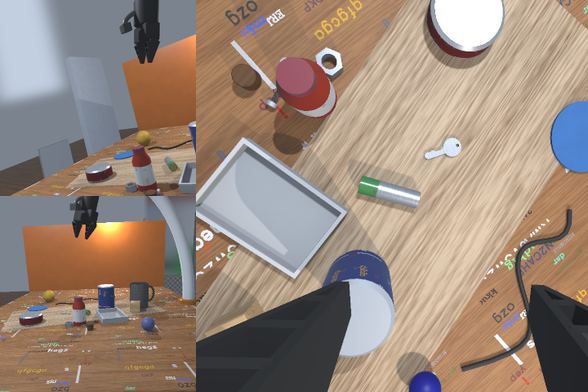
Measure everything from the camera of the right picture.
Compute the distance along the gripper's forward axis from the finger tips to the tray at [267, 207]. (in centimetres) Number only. 27.0
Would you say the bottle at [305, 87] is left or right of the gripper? left
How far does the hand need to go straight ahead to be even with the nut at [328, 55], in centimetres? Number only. 30.9
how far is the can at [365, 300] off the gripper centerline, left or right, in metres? left: 0.069
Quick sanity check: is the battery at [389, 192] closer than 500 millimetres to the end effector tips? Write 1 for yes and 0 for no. 1
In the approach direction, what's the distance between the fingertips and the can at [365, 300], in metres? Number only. 0.175
